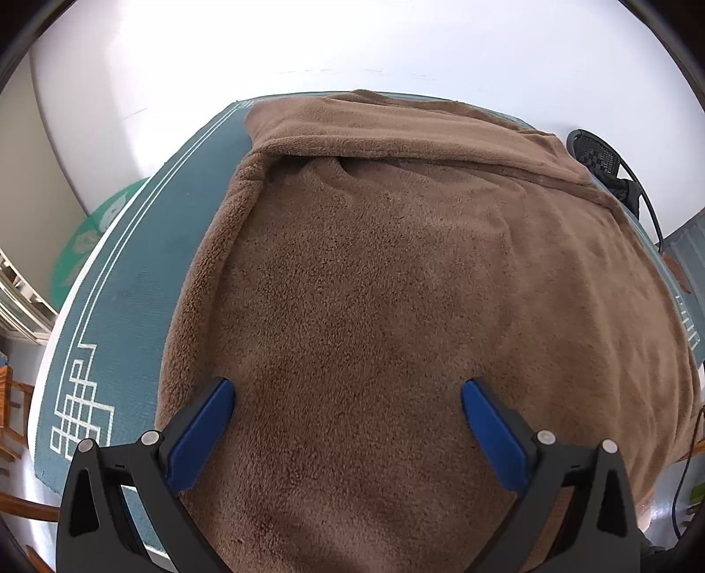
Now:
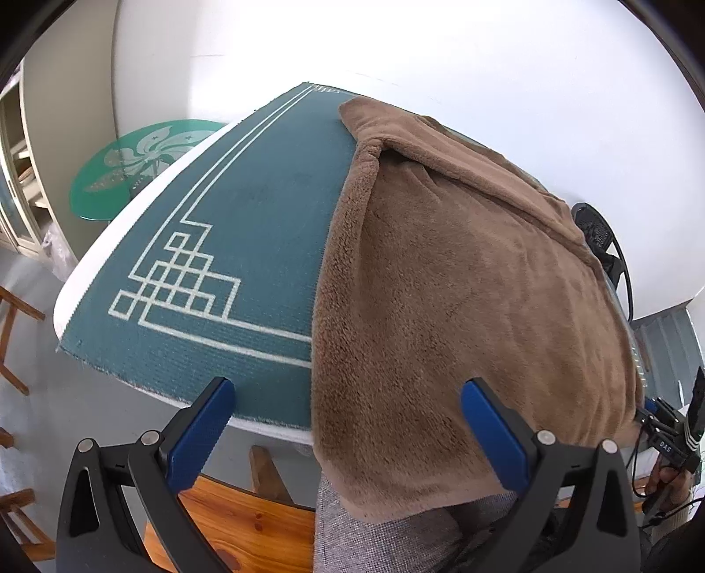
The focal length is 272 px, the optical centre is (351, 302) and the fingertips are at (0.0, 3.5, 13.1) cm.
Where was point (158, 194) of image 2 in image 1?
[67, 314]
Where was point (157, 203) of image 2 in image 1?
[66, 327]
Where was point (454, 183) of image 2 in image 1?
[388, 163]
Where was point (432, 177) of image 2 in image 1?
[348, 169]
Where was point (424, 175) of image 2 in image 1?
[335, 170]
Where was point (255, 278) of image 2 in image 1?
[124, 403]
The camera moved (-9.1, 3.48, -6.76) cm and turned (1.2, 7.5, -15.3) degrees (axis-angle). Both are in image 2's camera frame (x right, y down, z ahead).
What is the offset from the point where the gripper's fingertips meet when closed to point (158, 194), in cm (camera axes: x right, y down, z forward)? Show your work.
In image 1: (67, 314)
Lens distortion: too large to triangulate
Depth ≈ 16.6 cm
Right of the camera ≈ -15.6 cm
Down from the camera ≈ -8.8 cm
Offset = (right, down, depth) - fingertips = (-15.6, -8.8, 16.6) - (0.0, 3.5, 13.1) = (-15.6, -12.3, 3.5) cm
Between the fingers? no
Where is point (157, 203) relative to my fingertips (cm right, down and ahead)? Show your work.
In image 1: (66, 327)
Lens distortion: too large to triangulate
Depth ≈ 16.1 cm
Right of the camera ≈ -15.1 cm
Down from the camera ≈ -7.8 cm
Offset = (right, down, depth) - fingertips = (-15.1, -7.8, 16.1) - (0.0, 3.5, 13.1) = (-15.1, -11.3, 3.0) cm
Between the fingers? no
